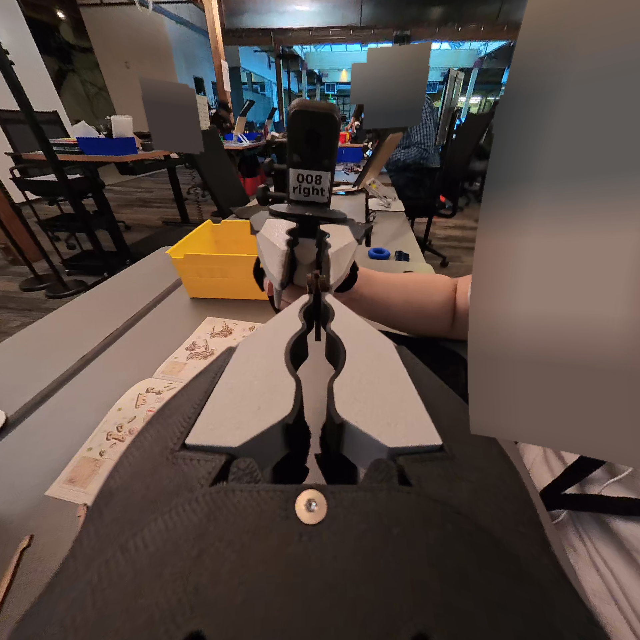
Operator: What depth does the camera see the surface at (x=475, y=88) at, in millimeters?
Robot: It's about 4988 mm away.
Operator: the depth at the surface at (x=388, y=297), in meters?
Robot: Estimated at 0.363 m.
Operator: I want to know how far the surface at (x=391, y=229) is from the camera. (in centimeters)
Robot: I'd say 102.9 cm.
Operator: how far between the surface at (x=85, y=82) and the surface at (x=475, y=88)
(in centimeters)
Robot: I get 724.4 cm.
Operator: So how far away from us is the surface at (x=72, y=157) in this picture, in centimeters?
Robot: The camera is 181.6 cm from the surface at (x=72, y=157).
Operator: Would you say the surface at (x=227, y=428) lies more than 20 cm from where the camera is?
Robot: nope
